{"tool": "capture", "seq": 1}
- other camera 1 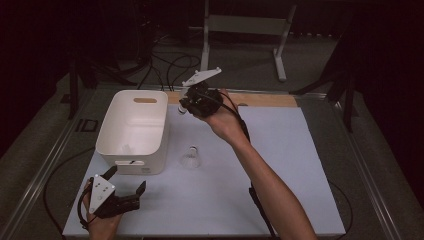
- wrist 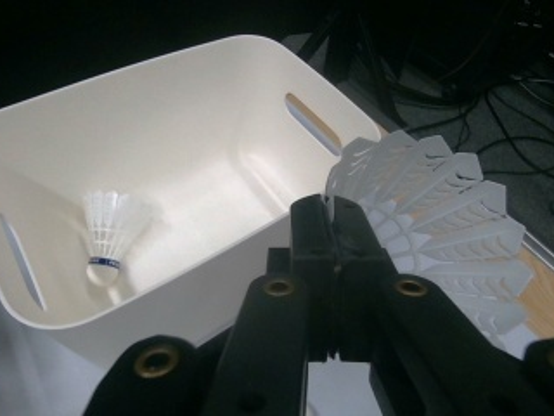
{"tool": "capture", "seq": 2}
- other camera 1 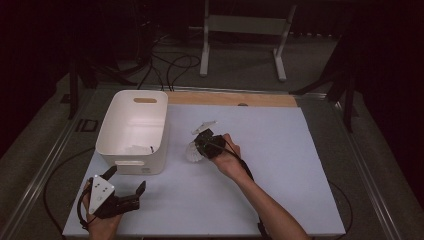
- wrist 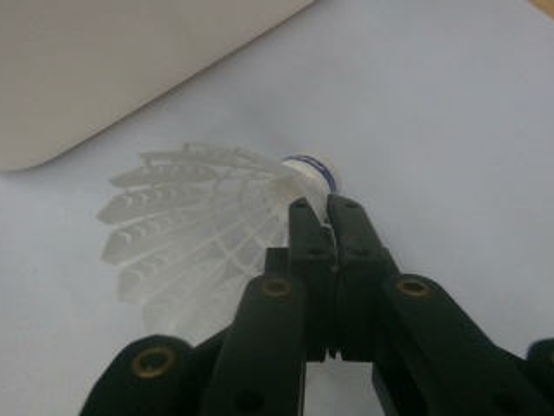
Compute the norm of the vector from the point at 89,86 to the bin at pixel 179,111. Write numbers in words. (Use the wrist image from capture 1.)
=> Nine centimetres.
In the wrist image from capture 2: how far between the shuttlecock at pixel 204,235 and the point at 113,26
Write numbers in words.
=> Nine centimetres.
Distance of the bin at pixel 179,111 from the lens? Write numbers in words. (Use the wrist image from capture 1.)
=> Thirty-six centimetres.
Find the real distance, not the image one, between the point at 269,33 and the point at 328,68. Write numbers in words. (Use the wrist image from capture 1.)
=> Twenty-eight centimetres.
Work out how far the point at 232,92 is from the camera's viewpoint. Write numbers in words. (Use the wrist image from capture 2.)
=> Twenty-one centimetres.
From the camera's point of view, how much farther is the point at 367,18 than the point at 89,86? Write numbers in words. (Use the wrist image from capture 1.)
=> One hundred ten centimetres.
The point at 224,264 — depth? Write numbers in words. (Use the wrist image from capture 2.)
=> Sixteen centimetres.
